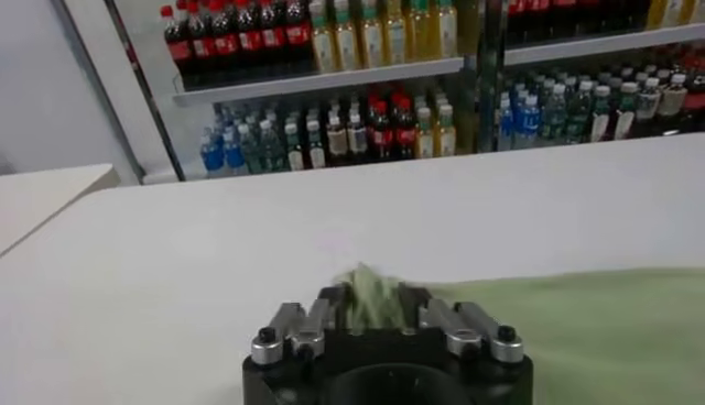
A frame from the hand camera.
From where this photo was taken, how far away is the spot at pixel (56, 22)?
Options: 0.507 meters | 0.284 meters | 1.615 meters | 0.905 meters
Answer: 1.615 meters
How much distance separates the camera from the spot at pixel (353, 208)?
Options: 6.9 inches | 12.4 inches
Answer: 12.4 inches
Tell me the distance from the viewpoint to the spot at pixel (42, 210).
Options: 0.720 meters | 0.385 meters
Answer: 0.385 meters
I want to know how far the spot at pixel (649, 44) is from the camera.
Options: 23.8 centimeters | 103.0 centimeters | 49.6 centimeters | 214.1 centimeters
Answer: 103.0 centimeters
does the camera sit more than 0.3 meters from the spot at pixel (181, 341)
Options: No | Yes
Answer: No
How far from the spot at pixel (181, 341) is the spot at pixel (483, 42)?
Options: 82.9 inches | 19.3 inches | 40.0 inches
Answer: 40.0 inches
